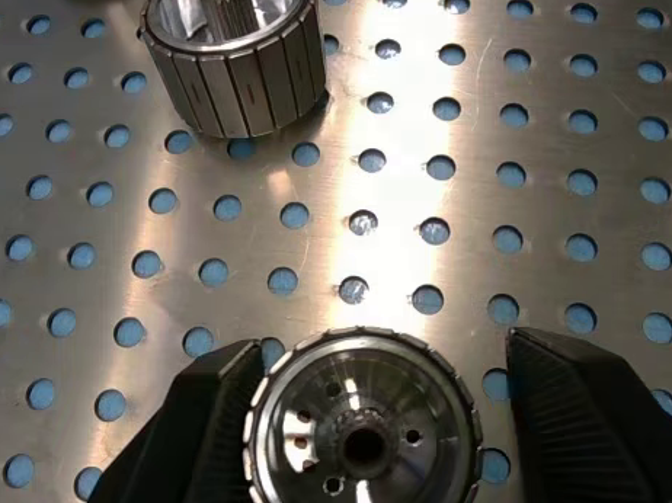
Is point (266, 207) more in the foreground than point (483, 490)? Return a boolean.
False
Say which is nearer to the lens: point (482, 297) or point (37, 179).
In the depth comparison of point (482, 297) and point (37, 179), the closer one is point (482, 297).
Could you tell me how far apart point (538, 5) and point (266, 207) really are, in centimetres?
The distance of point (538, 5) from point (266, 207) is about 8.8 centimeters.
Is point (12, 262) more than 9.8 centimeters from where the picture was taken? Return a boolean.
True
